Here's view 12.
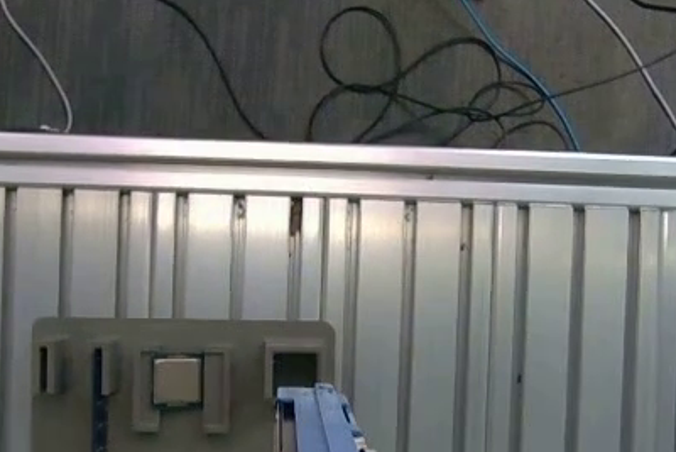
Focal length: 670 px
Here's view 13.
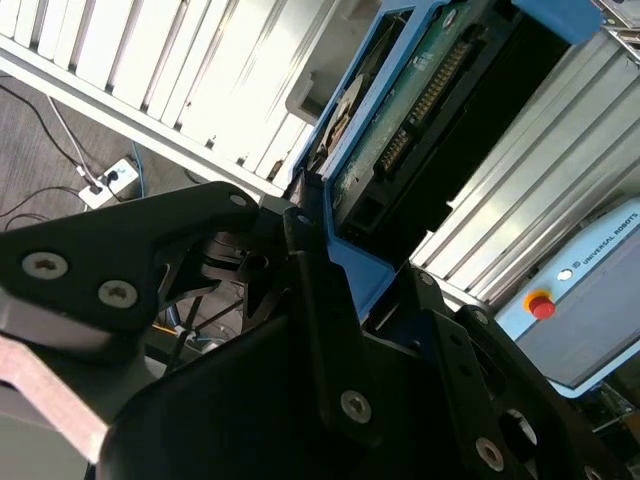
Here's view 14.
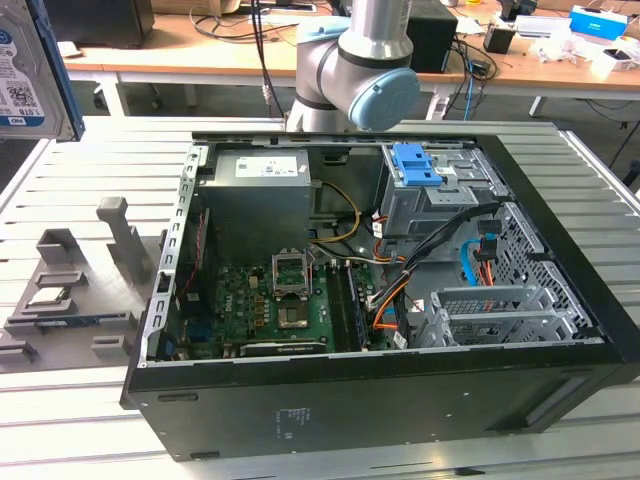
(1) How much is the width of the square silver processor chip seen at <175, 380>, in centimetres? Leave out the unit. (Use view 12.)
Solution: 3.1
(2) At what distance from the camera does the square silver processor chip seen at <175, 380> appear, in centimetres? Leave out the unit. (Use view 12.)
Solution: 45.0
